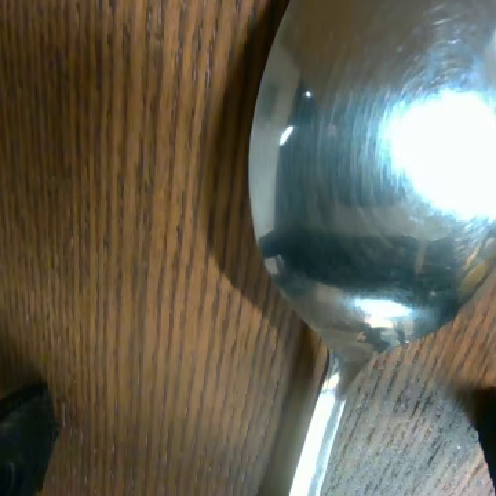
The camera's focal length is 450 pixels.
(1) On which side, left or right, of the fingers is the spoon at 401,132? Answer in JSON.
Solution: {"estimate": "right"}
